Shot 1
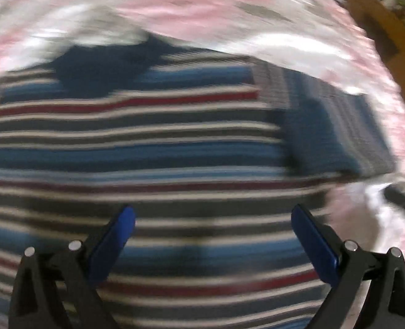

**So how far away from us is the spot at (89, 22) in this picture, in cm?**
21.4 centimetres

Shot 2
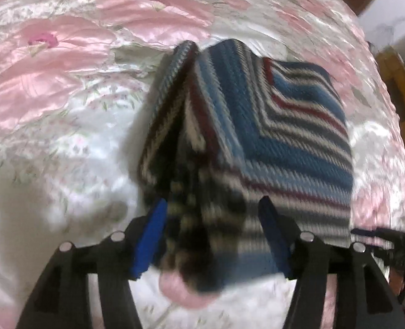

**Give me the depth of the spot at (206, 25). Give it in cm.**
24.9 centimetres

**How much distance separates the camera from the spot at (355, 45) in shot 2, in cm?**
58.7 centimetres

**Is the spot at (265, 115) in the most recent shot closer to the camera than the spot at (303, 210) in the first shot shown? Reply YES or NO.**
NO

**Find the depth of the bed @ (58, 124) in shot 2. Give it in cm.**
13.9 centimetres

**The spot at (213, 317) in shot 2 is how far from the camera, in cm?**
14.9 centimetres

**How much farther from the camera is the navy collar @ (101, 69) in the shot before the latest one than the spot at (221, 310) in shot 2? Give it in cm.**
4.2 centimetres

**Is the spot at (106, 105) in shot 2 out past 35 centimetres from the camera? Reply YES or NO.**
NO

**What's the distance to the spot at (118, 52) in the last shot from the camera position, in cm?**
18.3 centimetres

